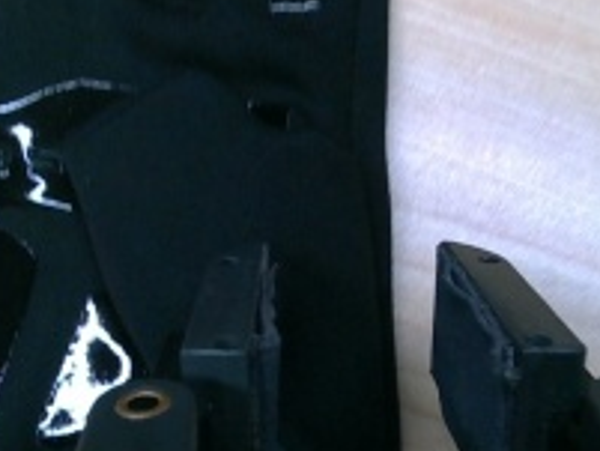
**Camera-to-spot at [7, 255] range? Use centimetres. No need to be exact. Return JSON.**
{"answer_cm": 12}

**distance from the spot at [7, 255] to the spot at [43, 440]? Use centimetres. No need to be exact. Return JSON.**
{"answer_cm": 4}

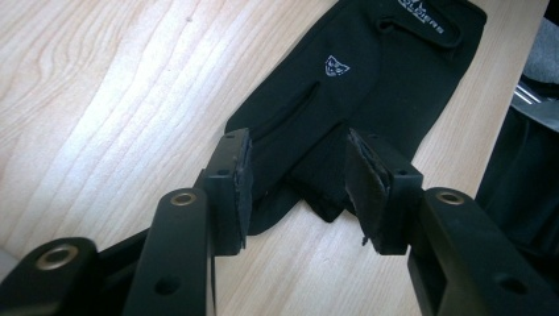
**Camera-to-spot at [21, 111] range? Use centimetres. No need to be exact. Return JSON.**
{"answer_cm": 16}

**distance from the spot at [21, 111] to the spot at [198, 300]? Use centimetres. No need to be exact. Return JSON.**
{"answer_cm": 18}

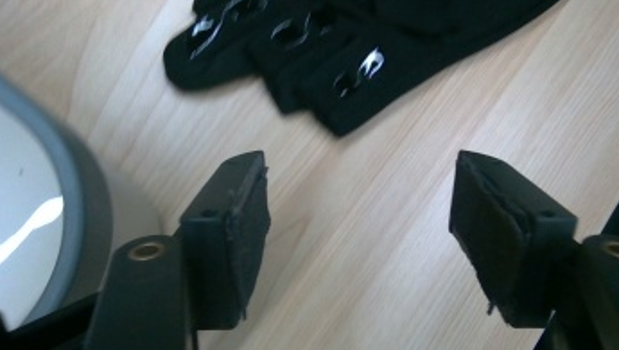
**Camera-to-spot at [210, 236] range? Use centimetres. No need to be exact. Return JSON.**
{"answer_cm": 8}

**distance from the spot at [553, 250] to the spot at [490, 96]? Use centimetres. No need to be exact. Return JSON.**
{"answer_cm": 14}

